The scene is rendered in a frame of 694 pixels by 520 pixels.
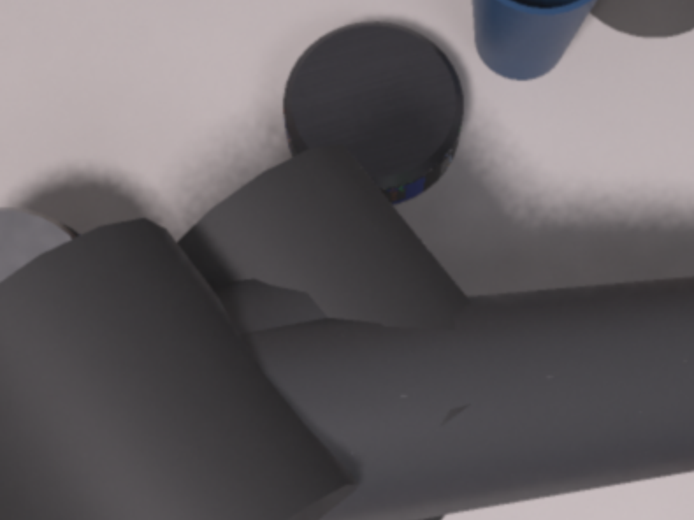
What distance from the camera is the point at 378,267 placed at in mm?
453

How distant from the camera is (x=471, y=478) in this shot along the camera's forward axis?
44.7cm

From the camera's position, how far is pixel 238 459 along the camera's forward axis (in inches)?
15.13

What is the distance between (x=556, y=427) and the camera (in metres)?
0.455

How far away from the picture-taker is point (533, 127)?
0.710 metres

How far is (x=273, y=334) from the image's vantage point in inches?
16.78

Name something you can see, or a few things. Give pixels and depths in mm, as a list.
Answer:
- can [378, 104]: 676 mm

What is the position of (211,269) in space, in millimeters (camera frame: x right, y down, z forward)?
(-42, 3, 454)

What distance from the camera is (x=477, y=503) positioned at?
46.1 cm

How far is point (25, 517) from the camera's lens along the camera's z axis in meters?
0.391
